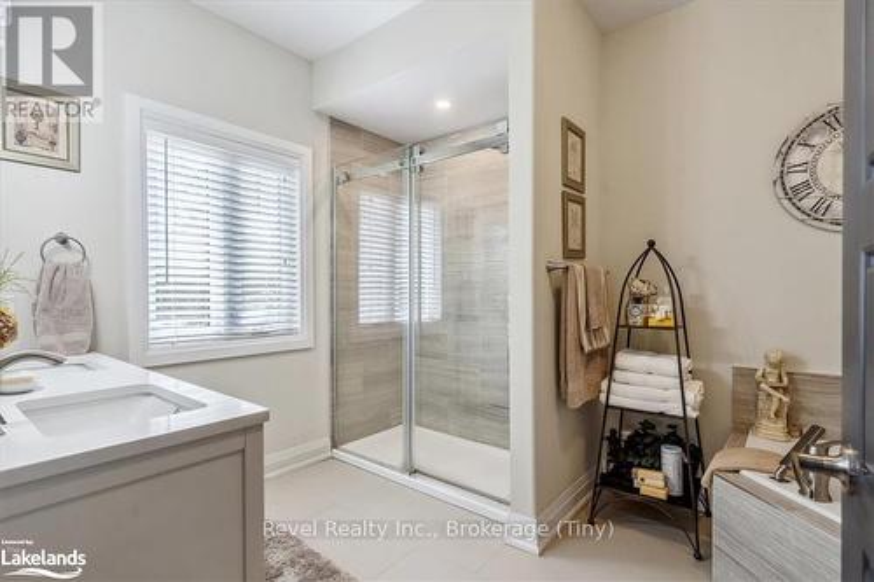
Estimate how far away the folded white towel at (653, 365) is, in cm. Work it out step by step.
Edge pixels: (615, 358), (692, 368)
Real span ≈ 36.7 cm
Span in pixels = sqrt((692 - 615)^2 + (368 - 358)^2) = 78 px
Focal length ≈ 430 px
Distance = focal length * real span / span in pixels = 430 * 36.7 / 78 = 202.3 cm
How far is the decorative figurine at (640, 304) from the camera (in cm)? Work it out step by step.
Edge pixels: (642, 278), (639, 326)
Real span ≈ 23.9 cm
Span in pixels = sqrt((642 - 639)^2 + (326 - 278)^2) = 48 px
Distance = focal length * real span / span in pixels = 430 * 23.9 / 48 = 214.1 cm
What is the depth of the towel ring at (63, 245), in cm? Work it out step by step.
Edge pixels: (38, 250), (86, 249)
Real span ≈ 20.4 cm
Span in pixels = sqrt((86 - 38)^2 + (250 - 249)^2) = 48 px
Distance = focal length * real span / span in pixels = 430 * 20.4 / 48 = 182.8 cm
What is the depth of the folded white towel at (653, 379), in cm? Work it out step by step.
Edge pixels: (612, 375), (695, 381)
Real span ≈ 38.6 cm
Span in pixels = sqrt((695 - 612)^2 + (381 - 375)^2) = 83 px
Distance = focal length * real span / span in pixels = 430 * 38.6 / 83 = 200.0 cm
